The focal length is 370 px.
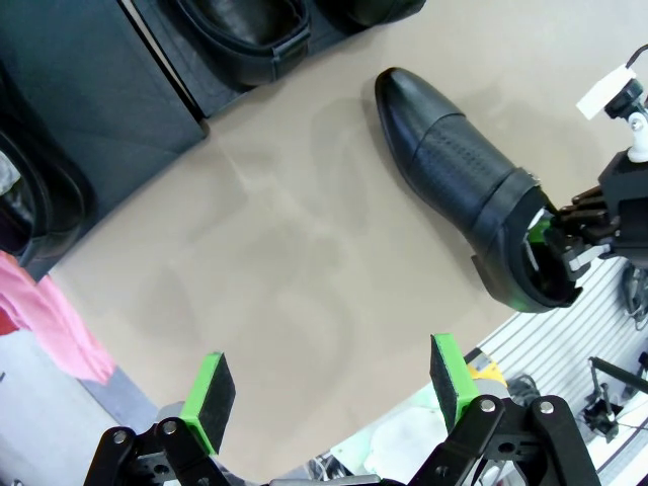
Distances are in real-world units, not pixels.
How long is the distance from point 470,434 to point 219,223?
1.016ft

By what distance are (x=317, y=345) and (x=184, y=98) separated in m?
0.28

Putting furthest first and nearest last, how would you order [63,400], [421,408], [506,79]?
[63,400]
[421,408]
[506,79]

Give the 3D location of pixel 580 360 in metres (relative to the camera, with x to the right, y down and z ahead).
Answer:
(0.567, 0.247, 0.654)

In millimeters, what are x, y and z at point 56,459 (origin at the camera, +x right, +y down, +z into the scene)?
(-1396, 1080, 1295)

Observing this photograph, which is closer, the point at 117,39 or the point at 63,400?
the point at 117,39

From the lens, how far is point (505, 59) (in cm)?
36.0

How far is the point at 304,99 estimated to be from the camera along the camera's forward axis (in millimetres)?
336

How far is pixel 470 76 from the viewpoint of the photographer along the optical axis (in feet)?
1.17

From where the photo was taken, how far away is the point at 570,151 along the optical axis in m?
0.40

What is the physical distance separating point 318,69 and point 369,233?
0.17m

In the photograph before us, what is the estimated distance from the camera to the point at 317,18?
10.26 inches

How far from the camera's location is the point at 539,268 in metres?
0.29

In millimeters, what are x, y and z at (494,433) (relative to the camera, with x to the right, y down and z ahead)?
(45, 49, 82)

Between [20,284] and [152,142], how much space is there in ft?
2.22

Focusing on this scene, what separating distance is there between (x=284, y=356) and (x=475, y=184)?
26.0 cm

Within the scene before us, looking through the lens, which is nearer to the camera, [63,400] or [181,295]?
[181,295]

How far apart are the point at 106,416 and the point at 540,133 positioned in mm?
1767

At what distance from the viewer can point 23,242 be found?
209 mm

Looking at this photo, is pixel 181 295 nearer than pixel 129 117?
No

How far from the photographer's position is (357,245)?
1.229 ft

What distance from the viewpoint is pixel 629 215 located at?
0.677 feet

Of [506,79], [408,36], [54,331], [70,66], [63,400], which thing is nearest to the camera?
[70,66]
